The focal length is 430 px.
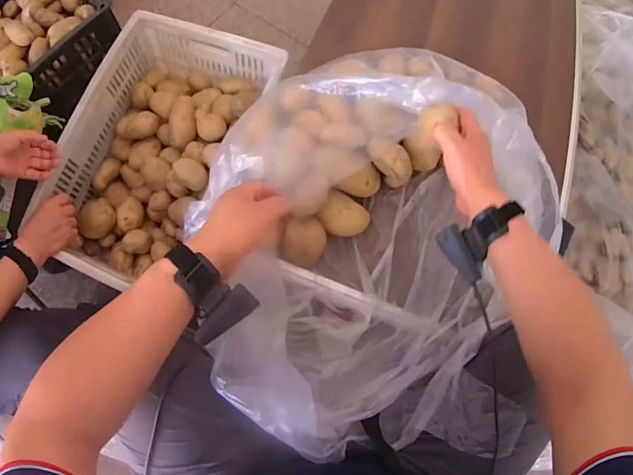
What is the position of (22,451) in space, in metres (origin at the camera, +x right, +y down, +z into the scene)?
(-0.231, 0.178, 0.254)

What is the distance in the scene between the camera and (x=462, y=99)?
20.74 inches

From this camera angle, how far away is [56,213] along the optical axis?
57.7cm

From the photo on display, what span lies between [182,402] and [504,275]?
0.368 metres

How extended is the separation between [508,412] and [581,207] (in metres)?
0.673

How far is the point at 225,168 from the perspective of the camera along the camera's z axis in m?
0.554

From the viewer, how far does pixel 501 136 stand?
1.617 ft

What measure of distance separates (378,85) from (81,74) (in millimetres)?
627

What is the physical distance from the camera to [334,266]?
0.638m

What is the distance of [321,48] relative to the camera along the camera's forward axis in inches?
28.50

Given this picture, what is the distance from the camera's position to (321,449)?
0.450 meters

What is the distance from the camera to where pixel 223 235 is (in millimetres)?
405

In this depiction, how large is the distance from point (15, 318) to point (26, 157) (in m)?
0.253

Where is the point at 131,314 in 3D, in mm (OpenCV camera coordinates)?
(-153, 66, 332)

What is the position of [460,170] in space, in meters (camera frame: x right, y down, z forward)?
(0.164, -0.074, 0.465)

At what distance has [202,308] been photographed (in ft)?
1.297
